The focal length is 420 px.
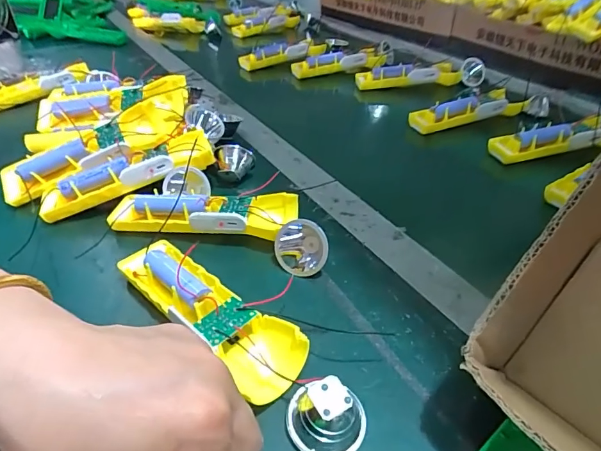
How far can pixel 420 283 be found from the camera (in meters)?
0.331

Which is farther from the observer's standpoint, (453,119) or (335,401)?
(453,119)

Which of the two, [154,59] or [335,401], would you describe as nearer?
[335,401]

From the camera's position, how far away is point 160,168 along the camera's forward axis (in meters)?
0.388

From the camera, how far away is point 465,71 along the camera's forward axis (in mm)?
703

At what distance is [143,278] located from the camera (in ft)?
1.059

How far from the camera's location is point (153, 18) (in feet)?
3.066

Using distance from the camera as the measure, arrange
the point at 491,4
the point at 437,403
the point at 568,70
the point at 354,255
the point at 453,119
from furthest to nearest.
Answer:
the point at 491,4 > the point at 568,70 > the point at 453,119 > the point at 354,255 > the point at 437,403

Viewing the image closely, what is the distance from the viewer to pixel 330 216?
1.306 ft

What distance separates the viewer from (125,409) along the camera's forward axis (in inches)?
6.00

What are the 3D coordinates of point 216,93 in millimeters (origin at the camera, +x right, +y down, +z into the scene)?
(-127, -200, 635)

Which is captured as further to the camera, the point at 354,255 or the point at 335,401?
the point at 354,255

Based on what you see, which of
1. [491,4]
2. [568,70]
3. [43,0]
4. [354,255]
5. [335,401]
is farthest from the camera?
[43,0]

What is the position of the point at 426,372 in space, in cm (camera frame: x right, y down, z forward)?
(8.0, 9.4, 26.8)

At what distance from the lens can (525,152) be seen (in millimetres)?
490

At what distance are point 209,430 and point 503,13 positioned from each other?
2.895 ft

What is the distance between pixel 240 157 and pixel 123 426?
313 millimetres

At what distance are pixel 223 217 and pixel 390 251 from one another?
0.473 feet

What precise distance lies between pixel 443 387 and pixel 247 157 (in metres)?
0.286

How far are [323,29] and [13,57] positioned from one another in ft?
2.156

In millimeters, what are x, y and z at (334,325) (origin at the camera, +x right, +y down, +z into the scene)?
(24, 71, 299)

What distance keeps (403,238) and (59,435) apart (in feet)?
0.966

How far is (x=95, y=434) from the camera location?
0.484ft
